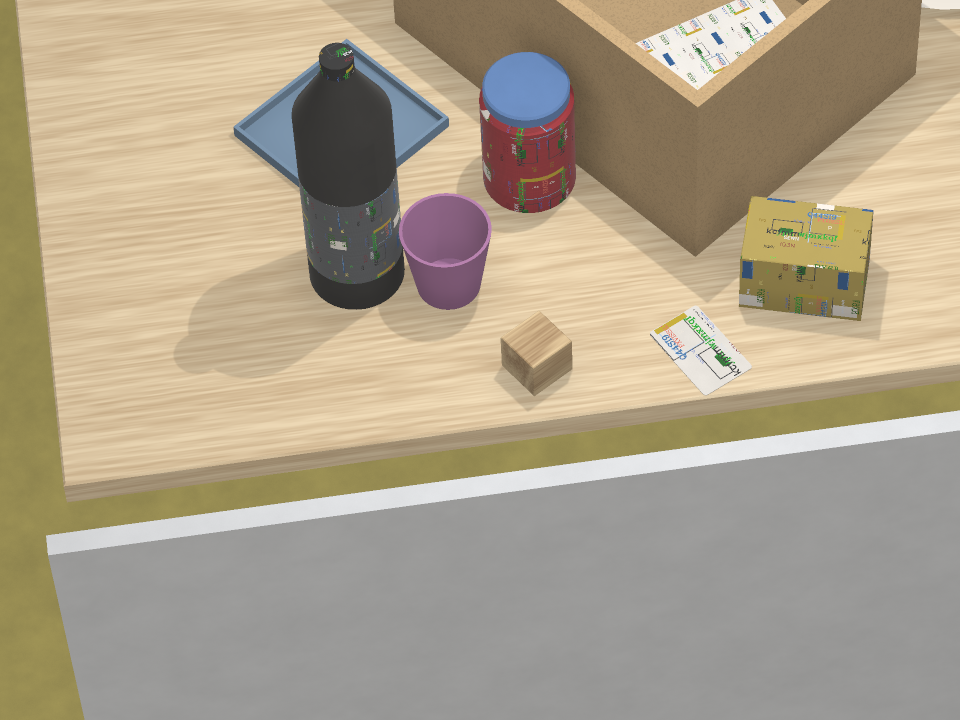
**Question:** The box @ (805, 258) — depth?
[1] 3.66 m
[2] 6.48 m
**Answer:** 1

**Question:** Compute the depth difference, the spot at (2, 719) minus the block @ (536, 353).
[1] 0.90 m
[2] 1.50 m
**Answer:** 1

**Question:** please estimate depth for the card @ (700, 350)
[1] 3.70 m
[2] 1.03 m
[3] 1.58 m
[4] 2.41 m
**Answer:** 1

**Question:** What's the distance to the spot at (295, 450) from the camera position?
[1] 5.53 m
[2] 3.65 m
**Answer:** 2

**Question:** depth from camera for the cup @ (446, 248)
[1] 15.61 m
[2] 3.75 m
[3] 7.65 m
**Answer:** 2

**Question:** Taking 1.6 m as the threshold, is the spot at (74, 389) beyond it from the camera?
[1] Yes
[2] No
**Answer:** 1

